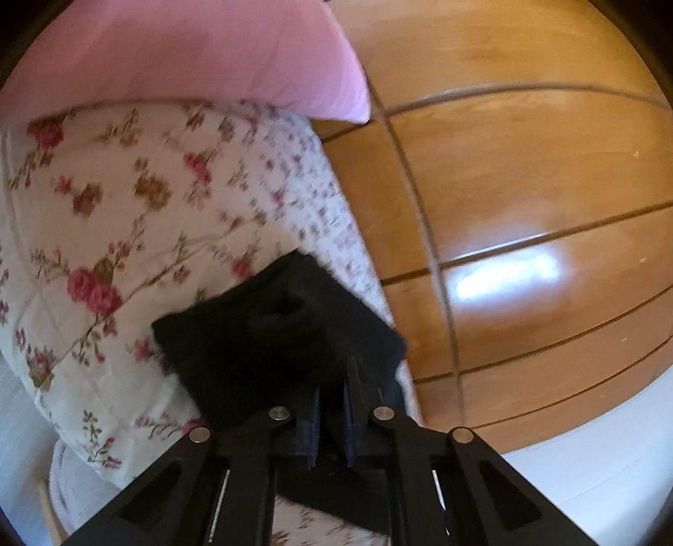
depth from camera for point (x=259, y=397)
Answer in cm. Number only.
13.2
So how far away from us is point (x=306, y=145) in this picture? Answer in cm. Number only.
41.4
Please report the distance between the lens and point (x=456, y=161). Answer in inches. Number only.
19.1
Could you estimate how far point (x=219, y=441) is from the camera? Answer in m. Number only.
0.063
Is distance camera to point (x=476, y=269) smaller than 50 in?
yes
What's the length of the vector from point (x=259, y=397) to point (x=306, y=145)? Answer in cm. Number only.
43.1
